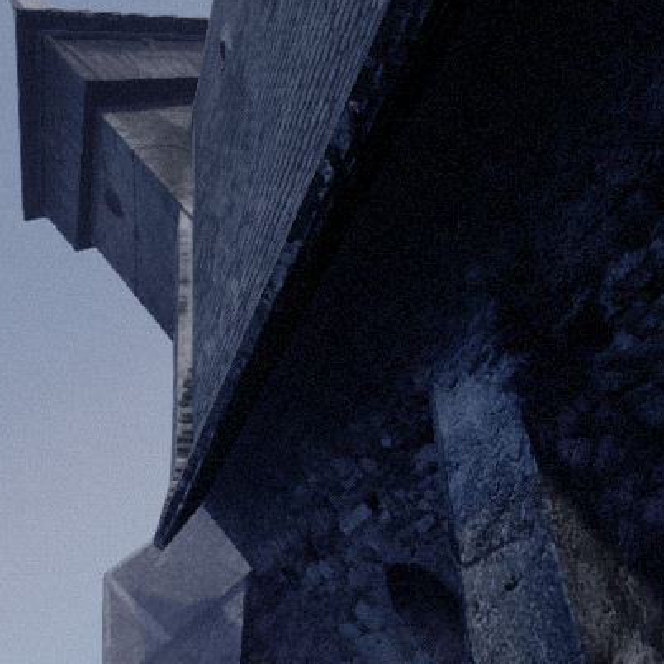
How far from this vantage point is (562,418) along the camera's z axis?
2355 millimetres

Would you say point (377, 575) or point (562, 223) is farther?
point (377, 575)

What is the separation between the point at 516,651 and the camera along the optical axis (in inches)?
76.9

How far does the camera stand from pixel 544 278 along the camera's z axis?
2.53 metres

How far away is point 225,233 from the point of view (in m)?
5.80

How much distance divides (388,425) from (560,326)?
1.44m

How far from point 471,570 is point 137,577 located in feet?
92.7

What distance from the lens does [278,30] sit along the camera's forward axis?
4.58 metres

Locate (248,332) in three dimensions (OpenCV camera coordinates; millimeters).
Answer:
(-506, 15, 3196)

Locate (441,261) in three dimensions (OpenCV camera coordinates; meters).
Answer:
(0.59, -0.37, 2.87)

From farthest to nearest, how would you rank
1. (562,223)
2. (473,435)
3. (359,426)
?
1. (359,426)
2. (473,435)
3. (562,223)

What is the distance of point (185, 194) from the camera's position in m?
8.83

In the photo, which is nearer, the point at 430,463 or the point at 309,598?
the point at 430,463

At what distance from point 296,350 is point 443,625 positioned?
111 inches

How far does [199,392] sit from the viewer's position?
6.27 m

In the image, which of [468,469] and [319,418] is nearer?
[468,469]

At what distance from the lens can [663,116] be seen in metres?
2.02

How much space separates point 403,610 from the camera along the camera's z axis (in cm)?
446

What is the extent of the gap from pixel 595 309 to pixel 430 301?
88 cm

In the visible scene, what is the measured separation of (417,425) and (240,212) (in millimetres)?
2888

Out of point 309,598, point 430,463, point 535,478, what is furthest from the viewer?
point 309,598

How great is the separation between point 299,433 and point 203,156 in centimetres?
535

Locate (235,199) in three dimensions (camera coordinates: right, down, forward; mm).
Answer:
(-995, -1344, 5502)
